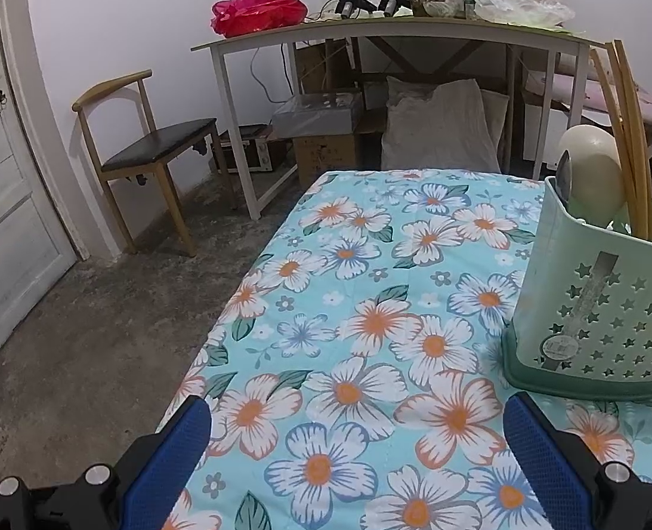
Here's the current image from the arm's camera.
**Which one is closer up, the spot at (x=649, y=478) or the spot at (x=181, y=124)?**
spot at (x=649, y=478)

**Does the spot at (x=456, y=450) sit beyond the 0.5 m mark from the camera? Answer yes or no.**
No.

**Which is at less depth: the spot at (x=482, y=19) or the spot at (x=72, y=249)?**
spot at (x=482, y=19)

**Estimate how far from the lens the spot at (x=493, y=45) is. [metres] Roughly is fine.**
1.43

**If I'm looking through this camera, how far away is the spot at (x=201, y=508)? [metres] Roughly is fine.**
0.19

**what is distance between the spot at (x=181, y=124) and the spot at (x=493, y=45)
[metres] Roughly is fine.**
1.49

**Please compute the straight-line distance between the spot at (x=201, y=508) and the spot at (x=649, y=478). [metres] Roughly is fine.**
0.30

